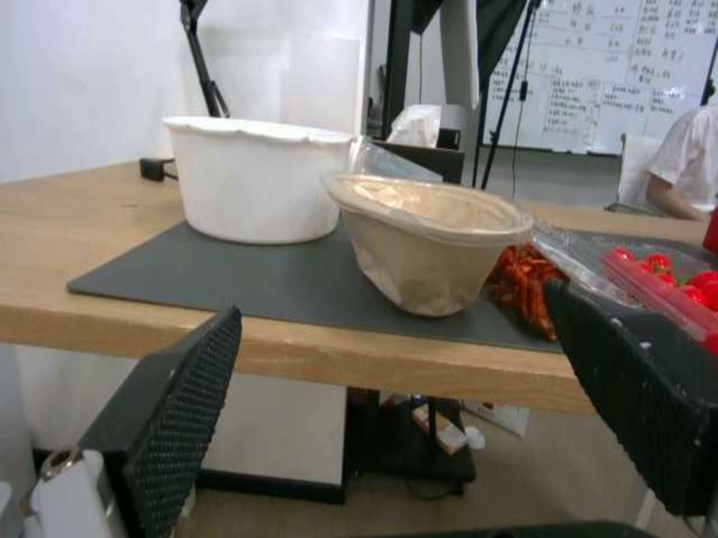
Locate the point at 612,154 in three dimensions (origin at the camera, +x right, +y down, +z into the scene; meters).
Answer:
(1.779, -0.620, 2.523)

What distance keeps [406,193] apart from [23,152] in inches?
40.63

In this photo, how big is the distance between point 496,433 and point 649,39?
7.499ft

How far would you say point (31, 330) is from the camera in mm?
267

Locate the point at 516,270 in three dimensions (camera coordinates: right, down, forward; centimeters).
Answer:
(13.6, -0.1, 31.4)

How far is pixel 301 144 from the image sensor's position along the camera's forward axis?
376 millimetres

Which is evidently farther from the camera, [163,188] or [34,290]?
[163,188]

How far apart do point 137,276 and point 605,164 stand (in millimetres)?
3186

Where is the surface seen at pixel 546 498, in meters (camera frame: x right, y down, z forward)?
(0.624, 0.566, 1.201)

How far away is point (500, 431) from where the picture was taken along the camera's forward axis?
4.753 ft

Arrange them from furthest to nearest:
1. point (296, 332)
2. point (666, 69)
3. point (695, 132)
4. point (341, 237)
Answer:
point (666, 69) > point (695, 132) > point (341, 237) > point (296, 332)

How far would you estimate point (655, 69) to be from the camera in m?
2.380

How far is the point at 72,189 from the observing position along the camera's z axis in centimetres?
54.9

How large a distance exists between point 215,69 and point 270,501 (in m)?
0.913

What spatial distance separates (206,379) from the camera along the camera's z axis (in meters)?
0.096

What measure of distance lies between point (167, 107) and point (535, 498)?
1.386m

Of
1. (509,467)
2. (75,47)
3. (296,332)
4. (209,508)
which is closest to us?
(296,332)

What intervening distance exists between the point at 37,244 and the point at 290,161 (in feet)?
0.857

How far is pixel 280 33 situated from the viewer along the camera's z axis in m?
0.804

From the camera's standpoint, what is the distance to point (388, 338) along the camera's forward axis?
0.882ft

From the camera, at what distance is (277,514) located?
3.500 ft

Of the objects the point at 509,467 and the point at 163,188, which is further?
the point at 509,467

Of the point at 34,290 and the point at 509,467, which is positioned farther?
the point at 509,467
